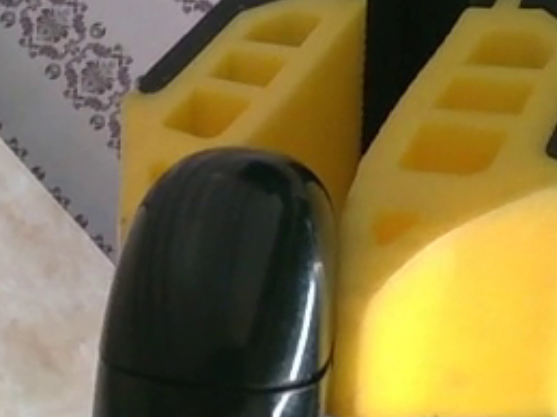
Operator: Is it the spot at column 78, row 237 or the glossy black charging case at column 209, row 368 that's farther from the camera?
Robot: spot at column 78, row 237
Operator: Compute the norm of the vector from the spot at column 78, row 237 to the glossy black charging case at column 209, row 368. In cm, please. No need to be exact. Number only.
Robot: 63
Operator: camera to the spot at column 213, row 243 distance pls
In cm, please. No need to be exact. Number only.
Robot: 7
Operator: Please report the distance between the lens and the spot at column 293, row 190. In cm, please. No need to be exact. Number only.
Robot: 8
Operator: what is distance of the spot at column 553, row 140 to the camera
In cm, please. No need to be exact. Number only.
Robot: 10
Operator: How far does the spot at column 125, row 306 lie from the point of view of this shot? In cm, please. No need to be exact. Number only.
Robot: 7
